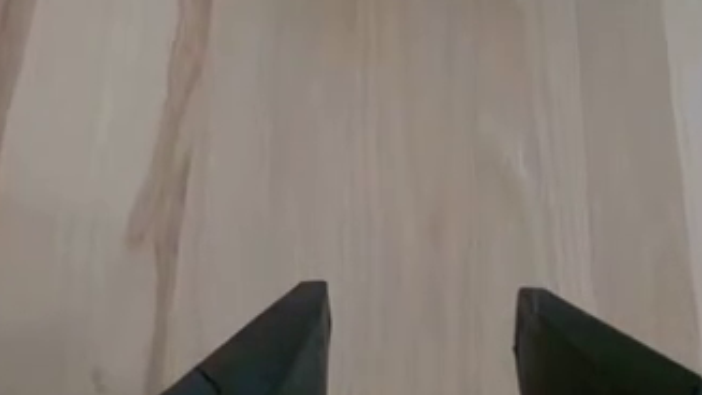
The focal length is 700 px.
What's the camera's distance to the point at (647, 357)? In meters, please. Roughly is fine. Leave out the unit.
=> 0.08
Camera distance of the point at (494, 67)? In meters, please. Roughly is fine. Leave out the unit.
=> 0.25
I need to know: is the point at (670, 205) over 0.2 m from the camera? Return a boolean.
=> True
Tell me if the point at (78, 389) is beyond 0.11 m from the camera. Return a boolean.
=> True
